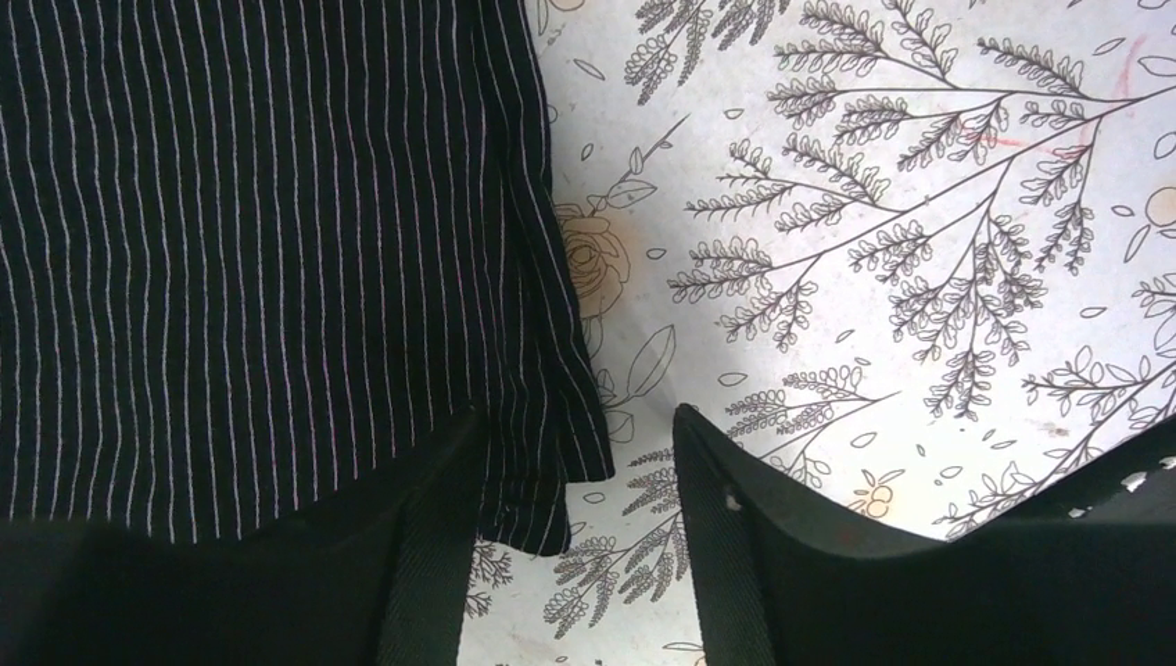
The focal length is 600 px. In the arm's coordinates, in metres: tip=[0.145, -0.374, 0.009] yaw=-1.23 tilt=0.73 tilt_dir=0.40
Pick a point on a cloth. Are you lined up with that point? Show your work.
Cloth: pixel (287, 283)
Where the gripper would land, going straight down: (583, 410)
Gap right in the picture ≈ -0.076 m
Gap up in the picture ≈ 0.032 m
Picture right, in the arm's axes = (cos(yaw), sin(yaw)) = (cos(-1.23), sin(-1.23)) = (0.334, -0.942)
Picture up, in the arm's axes = (-sin(yaw), cos(yaw)) = (0.942, 0.334)
Move = gap right × picture right + gap up × picture up = -0.076 × (0.334, -0.942) + 0.032 × (0.942, 0.334) = (0.005, 0.082) m
Target = tip + move = (0.145, -0.374) + (0.005, 0.082) = (0.150, -0.292) m
Distance to move = √(0.005² + 0.082²) = 0.082 m
Lined up (within 0.02 m)? 0.082 ≥ 0.02, so no
